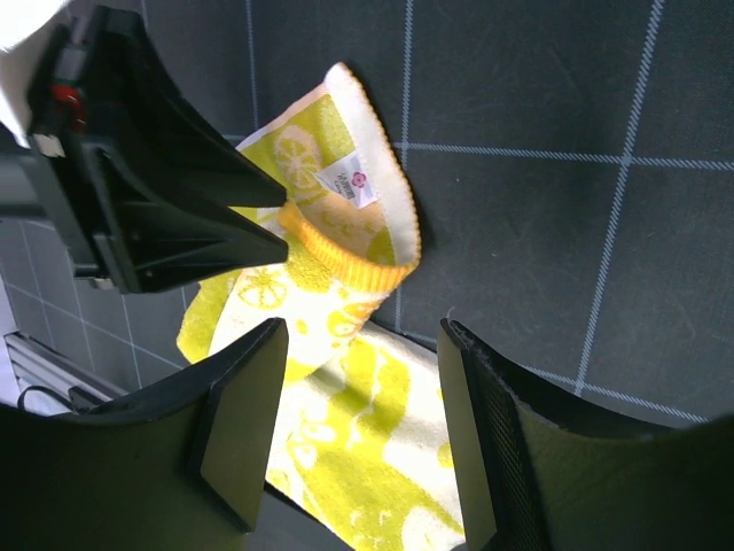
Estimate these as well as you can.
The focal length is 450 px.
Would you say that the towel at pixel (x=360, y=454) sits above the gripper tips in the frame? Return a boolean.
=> False
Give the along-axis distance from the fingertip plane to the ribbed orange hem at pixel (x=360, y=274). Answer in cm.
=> About 6.8 centimeters
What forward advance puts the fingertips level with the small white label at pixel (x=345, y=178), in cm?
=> About 12.7 centimeters
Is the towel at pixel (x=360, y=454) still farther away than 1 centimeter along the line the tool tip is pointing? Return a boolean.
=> True
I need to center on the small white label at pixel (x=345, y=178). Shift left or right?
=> Left
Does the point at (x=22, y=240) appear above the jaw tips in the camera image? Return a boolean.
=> True
